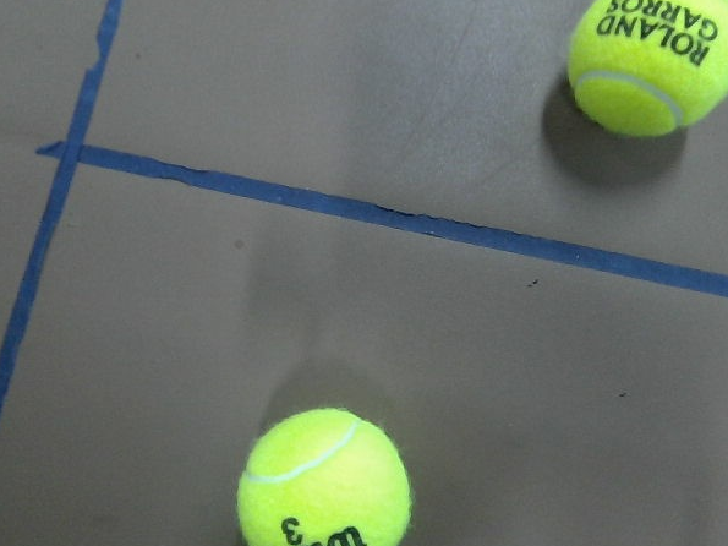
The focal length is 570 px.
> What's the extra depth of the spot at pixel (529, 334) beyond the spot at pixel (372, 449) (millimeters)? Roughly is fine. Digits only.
48
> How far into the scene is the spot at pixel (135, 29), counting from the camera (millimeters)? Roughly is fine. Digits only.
301
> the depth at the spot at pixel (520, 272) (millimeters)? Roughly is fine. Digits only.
273
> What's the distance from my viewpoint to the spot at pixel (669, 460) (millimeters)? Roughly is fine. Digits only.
259
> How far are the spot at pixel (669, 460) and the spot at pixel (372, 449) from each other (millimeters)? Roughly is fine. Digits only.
143
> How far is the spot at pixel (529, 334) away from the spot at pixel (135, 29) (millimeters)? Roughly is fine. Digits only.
258
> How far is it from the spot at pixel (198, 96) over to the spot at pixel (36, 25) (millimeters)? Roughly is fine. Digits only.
102
